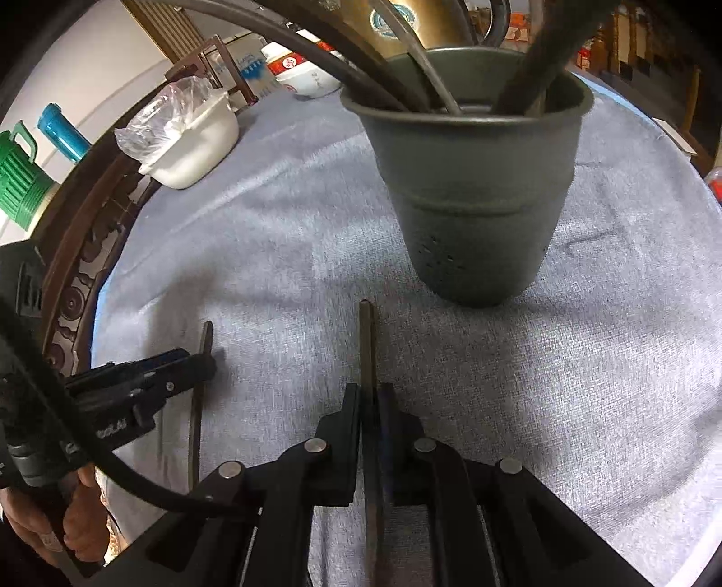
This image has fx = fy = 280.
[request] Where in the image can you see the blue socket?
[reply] I can't tell, because I don't see any blue socket.
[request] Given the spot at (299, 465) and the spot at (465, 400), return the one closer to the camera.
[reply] The spot at (299, 465).
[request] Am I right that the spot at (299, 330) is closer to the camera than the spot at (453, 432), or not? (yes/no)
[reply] No.
